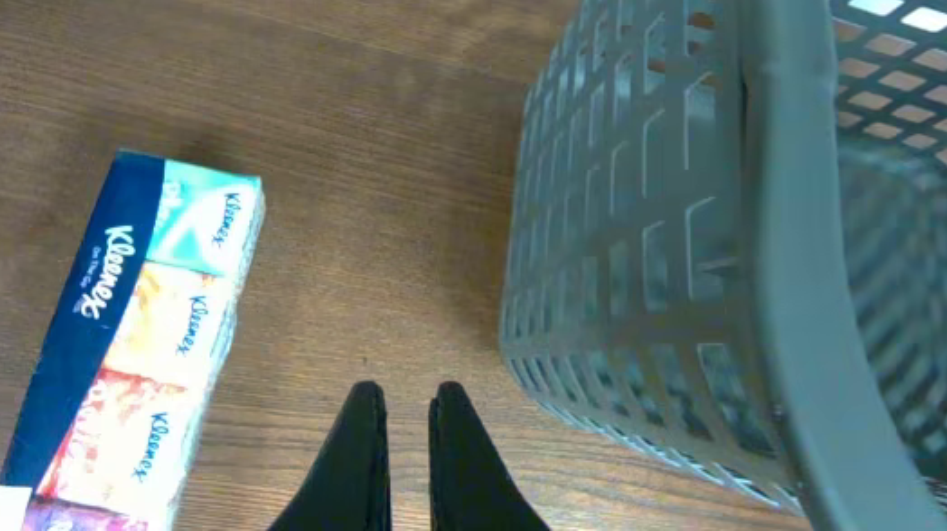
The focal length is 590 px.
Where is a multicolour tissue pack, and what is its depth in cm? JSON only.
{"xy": [138, 340], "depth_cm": 26.9}
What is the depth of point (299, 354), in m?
0.34
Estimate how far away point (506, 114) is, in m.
0.42
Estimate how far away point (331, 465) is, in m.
0.07
